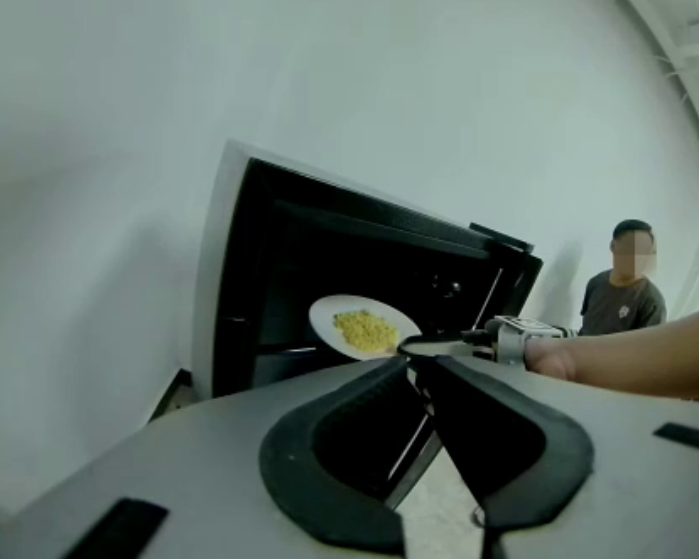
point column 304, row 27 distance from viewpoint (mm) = 636
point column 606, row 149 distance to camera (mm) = 776
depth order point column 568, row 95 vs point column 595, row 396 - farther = point column 568, row 95
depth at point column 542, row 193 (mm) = 875
